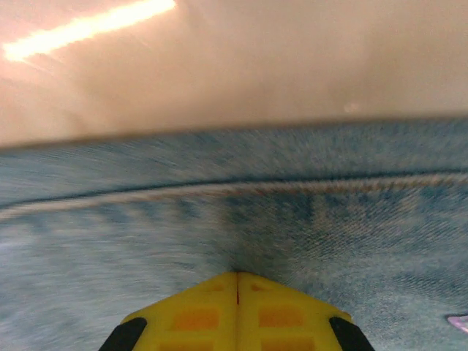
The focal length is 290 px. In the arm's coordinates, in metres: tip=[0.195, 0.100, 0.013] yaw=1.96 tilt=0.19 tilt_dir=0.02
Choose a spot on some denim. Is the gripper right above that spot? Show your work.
Denim: pixel (147, 211)
Going straight down, the gripper lands at: (236, 273)
Offset right in the image ≈ -0.025 m
Offset up in the image ≈ 0.028 m
Image right, in the arm's axes = (cos(yaw), sin(yaw)) = (cos(1.96), sin(1.96)) = (-0.379, 0.925)
Image up, in the arm's axes = (-sin(yaw), cos(yaw)) = (-0.925, -0.379)
Move = offset right · image right + offset up · image up = -0.025 · (-0.379, 0.925) + 0.028 · (-0.925, -0.379) = (-0.016, -0.034) m
Target = tip + move = (0.195, 0.100) + (-0.016, -0.034) = (0.179, 0.066) m
Length of the move = √((-0.016)² + (-0.034)²) = 0.038 m
Lined up (within 0.02 m)? 0.038 ≥ 0.02, so no
